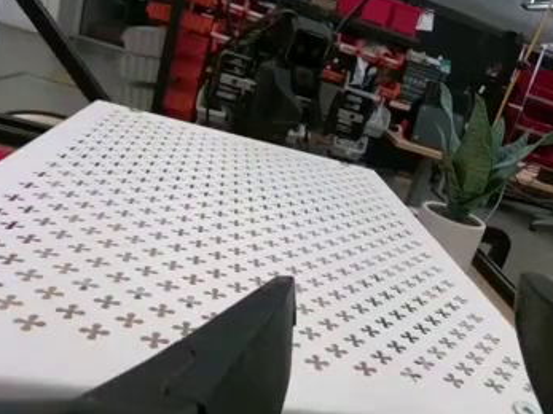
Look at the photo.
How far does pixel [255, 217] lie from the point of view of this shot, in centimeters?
Somewhere near 26 cm.
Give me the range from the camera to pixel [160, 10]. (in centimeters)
The depth is 290 cm.
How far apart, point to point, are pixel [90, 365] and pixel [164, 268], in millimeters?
~60 mm
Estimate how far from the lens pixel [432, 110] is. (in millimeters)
Looks like 2406 mm.
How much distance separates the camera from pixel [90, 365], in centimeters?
Roughly 14 cm from the viewpoint.
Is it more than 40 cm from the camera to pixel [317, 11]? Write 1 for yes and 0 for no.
1
